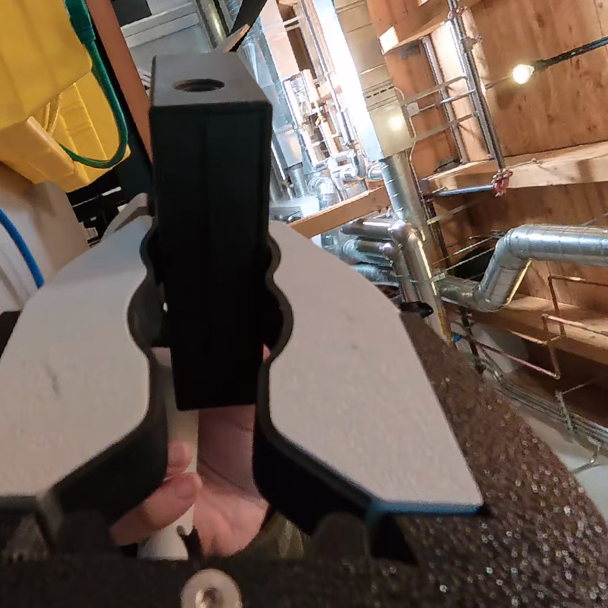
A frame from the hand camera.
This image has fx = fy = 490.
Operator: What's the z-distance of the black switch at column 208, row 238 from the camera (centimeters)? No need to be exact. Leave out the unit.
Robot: 11
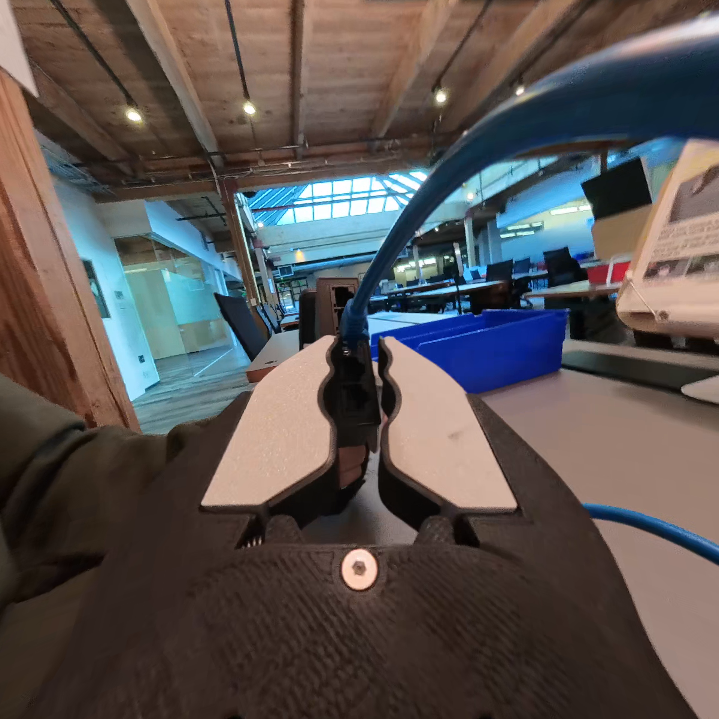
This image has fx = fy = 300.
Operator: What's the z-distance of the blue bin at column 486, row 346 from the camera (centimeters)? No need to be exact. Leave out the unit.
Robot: 46
